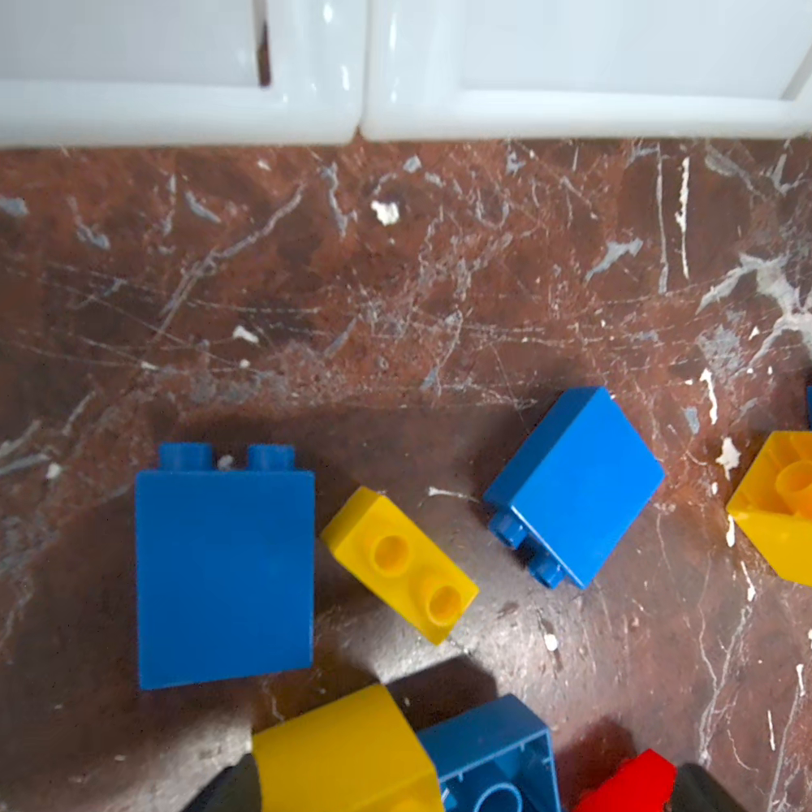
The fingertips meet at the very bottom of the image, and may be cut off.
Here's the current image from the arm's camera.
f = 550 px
Operator here: in the gripper camera, should I jog up or down to aim at the blue lego at pixel x=224, y=524? -> up
How far sideways must you move the gripper to be aligned with the blue lego at pixel x=224, y=524, in centimeters? -> left 4.5
How far forward of the tool tip is the blue lego at pixel x=224, y=524, along the tool axis, in centimeters? -> 2.8
how much further does the gripper need to advance to be level with the blue brick at pixel x=490, y=748
Use centimeters. -> 2.4
Verify: TCP axis passes within 3 cm of the blue brick at pixel x=490, y=748. -> yes
